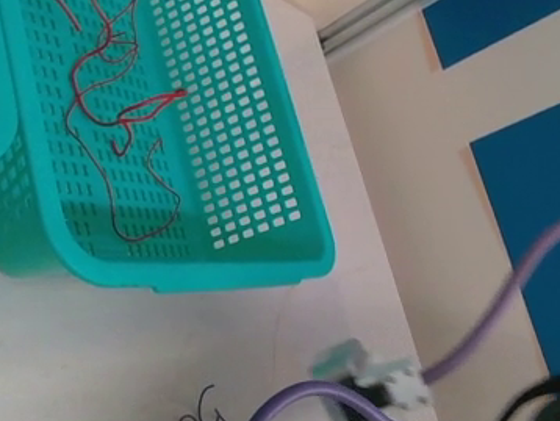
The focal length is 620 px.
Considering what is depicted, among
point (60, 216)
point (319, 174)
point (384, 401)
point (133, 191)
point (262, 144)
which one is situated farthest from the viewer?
point (319, 174)

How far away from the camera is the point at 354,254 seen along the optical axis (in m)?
0.741

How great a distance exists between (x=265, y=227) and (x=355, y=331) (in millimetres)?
242

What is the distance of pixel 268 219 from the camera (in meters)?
0.488

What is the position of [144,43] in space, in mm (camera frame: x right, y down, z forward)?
(-119, -147, 541)

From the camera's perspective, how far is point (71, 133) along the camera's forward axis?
0.429 meters

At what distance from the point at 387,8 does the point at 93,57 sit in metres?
0.551

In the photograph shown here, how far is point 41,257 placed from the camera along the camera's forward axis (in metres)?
0.307

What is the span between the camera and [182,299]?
18.41 inches

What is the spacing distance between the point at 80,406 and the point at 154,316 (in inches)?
3.73

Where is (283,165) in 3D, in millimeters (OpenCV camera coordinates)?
(2, -35, 491)

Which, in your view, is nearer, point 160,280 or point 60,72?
point 160,280

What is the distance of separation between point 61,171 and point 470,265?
23.20 inches

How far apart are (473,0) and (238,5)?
469 mm

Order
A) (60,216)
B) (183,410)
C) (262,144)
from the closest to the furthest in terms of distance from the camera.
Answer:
(60,216) → (183,410) → (262,144)

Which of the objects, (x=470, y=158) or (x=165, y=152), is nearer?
(x=165, y=152)

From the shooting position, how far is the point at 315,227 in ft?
1.547

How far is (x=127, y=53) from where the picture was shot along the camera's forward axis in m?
0.516

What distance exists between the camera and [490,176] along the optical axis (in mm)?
836

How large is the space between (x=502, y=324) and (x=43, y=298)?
62.1 cm

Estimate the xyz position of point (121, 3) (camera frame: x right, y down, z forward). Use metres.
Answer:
(-0.139, -0.180, 0.538)

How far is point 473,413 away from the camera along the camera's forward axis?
809 mm

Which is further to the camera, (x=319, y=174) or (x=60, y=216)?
(x=319, y=174)
